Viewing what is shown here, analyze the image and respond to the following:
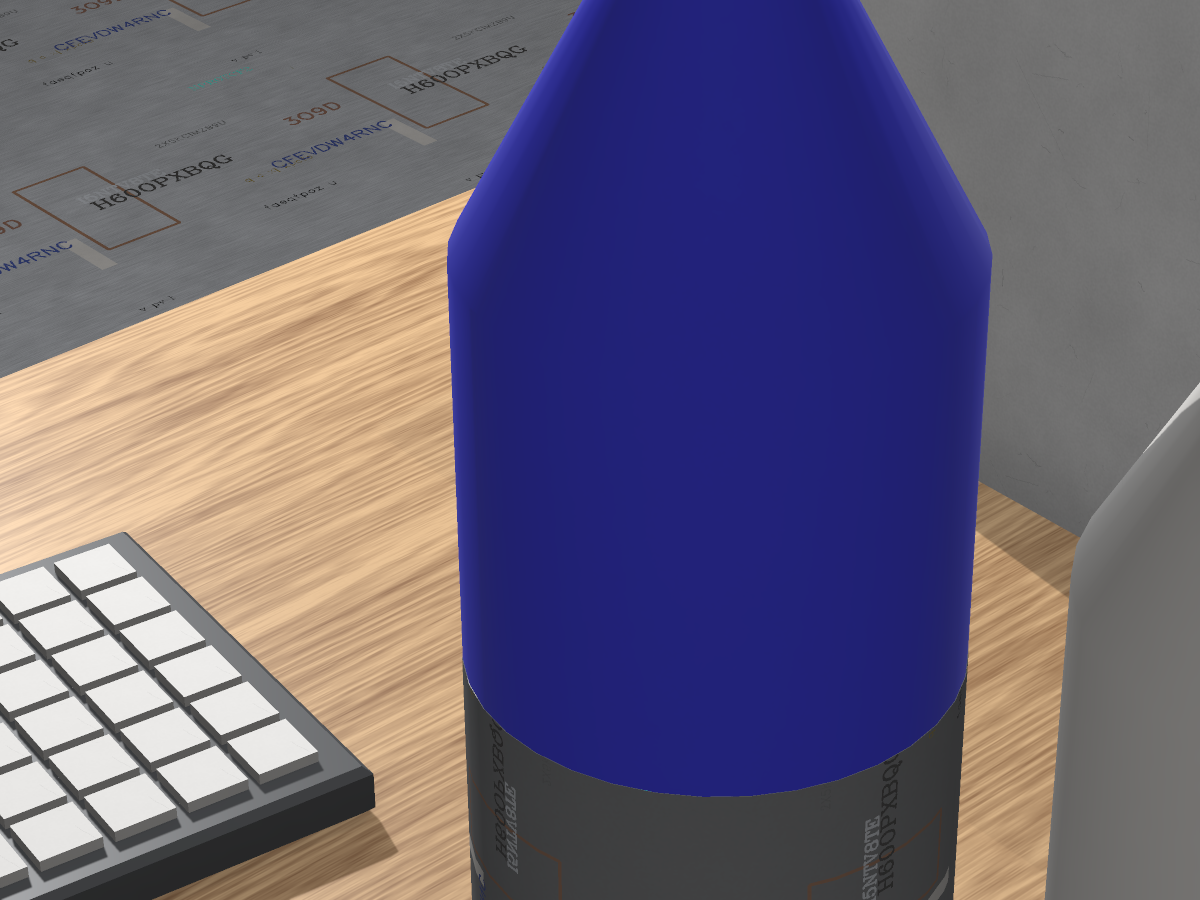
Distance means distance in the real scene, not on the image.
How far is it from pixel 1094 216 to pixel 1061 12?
54 millimetres

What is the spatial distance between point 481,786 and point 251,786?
21.2 centimetres

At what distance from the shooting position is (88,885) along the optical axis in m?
0.718

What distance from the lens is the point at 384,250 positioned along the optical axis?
1.008 m

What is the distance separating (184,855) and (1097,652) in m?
0.363

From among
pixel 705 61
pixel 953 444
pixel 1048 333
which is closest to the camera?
pixel 705 61

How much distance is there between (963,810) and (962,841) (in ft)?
0.039

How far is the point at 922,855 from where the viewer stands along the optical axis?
0.540 meters

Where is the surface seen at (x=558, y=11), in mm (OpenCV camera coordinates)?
(-44, -462, 3319)

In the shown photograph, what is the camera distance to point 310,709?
79.6 centimetres

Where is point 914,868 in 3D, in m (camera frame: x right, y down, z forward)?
(0.054, 0.072, 0.539)

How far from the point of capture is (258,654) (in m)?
0.817

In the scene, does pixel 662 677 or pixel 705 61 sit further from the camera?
pixel 662 677

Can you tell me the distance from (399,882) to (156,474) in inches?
7.82

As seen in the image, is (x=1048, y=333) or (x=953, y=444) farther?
(x=1048, y=333)

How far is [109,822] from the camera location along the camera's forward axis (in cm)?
73.0

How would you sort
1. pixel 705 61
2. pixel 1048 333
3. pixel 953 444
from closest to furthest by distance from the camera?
pixel 705 61, pixel 953 444, pixel 1048 333

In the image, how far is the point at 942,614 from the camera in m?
0.516

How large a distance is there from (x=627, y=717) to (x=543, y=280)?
7.5cm

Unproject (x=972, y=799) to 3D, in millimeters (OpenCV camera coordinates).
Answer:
(90, 85, 762)

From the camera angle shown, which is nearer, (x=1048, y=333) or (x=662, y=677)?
(x=662, y=677)

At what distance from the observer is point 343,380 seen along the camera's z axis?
36.92 inches

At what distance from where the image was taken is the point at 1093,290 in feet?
2.698
